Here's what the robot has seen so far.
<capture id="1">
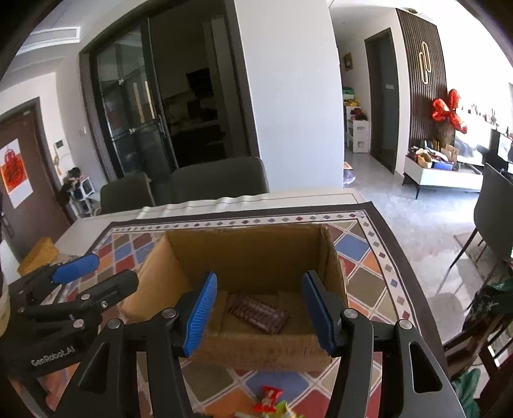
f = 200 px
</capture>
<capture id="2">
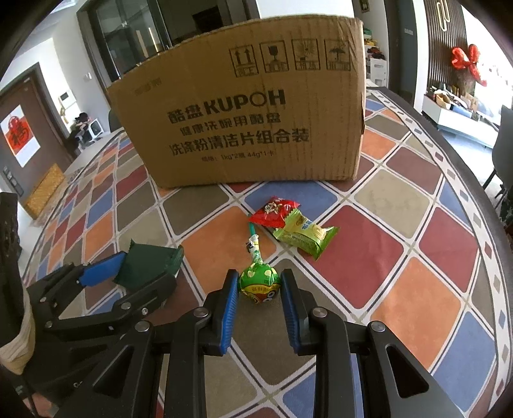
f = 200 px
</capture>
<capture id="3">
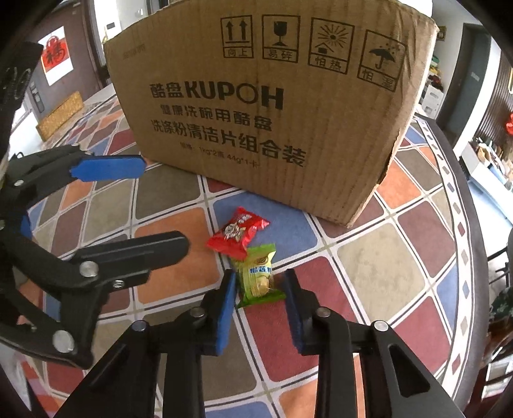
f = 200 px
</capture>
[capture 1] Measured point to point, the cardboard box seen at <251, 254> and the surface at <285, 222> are 25 cm apart.
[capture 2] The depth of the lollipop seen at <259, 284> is 10 cm.
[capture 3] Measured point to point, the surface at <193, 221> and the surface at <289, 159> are 9 cm apart.
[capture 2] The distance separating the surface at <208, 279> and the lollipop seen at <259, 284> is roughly 6 cm.
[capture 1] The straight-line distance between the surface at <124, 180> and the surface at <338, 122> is 133 cm.
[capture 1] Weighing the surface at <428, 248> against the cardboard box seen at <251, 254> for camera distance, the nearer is the cardboard box seen at <251, 254>.
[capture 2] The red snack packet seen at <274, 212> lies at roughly 15 cm from the camera.
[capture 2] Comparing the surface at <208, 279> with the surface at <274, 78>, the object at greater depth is the surface at <208, 279>.
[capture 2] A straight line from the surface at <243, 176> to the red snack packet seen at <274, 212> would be 6 cm long.
